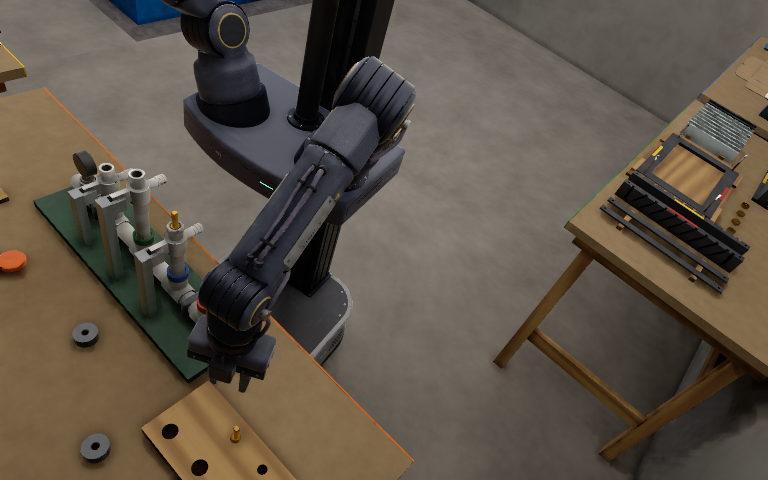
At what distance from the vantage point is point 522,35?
435.3cm

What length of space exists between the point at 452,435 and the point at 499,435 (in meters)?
0.18

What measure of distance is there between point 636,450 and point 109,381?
190.2 cm

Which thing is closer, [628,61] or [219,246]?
[219,246]

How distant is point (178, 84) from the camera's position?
282.2 cm

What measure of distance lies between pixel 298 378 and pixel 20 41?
107.37 inches

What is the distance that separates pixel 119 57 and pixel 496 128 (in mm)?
2179

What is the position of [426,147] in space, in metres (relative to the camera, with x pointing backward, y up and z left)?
(-3.000, 0.520, -0.239)

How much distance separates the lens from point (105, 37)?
2.94 m

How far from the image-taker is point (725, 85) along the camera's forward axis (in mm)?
2567

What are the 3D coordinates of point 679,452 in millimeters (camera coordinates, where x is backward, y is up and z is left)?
(-1767, -703, -978)

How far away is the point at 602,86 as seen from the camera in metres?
4.09

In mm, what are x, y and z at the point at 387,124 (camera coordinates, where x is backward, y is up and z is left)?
(-683, 148, -4)

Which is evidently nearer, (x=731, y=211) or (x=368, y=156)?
(x=368, y=156)

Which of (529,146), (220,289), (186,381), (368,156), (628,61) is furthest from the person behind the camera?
(628,61)

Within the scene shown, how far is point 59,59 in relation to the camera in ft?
8.91

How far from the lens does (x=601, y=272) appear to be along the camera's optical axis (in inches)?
105.04

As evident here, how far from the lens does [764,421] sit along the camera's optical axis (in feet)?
4.67

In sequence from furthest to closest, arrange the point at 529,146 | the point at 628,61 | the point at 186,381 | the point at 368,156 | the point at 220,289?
the point at 628,61 > the point at 529,146 > the point at 186,381 > the point at 368,156 > the point at 220,289

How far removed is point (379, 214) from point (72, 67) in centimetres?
173.2

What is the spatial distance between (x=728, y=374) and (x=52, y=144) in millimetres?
1877

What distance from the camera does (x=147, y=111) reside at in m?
2.62

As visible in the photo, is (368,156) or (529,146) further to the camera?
(529,146)
